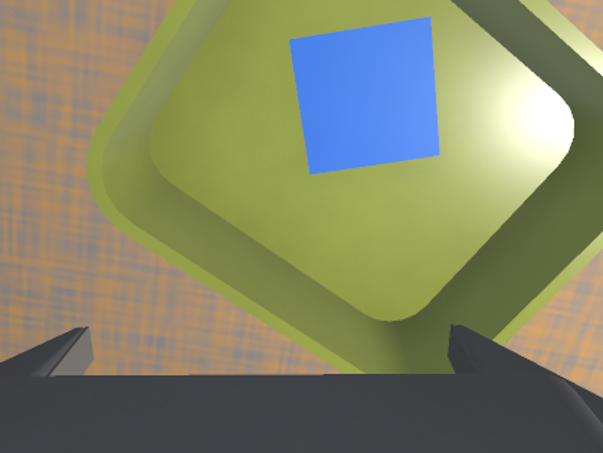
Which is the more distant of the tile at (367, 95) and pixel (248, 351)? Pixel (248, 351).
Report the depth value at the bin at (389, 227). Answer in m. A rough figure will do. 0.27 meters.
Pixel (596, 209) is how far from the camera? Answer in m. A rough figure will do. 0.21 meters.
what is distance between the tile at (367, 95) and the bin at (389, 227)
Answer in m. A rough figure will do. 0.08 meters.
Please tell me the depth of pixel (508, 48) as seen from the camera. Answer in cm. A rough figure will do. 23 centimeters.
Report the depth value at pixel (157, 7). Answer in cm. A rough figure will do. 23 centimeters.
